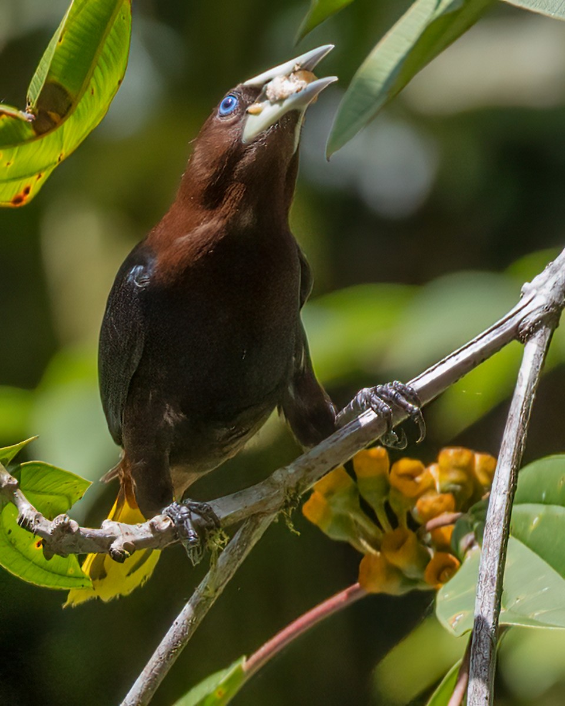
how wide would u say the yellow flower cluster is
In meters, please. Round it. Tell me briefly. The true width of the yellow flower cluster is 0.07m.
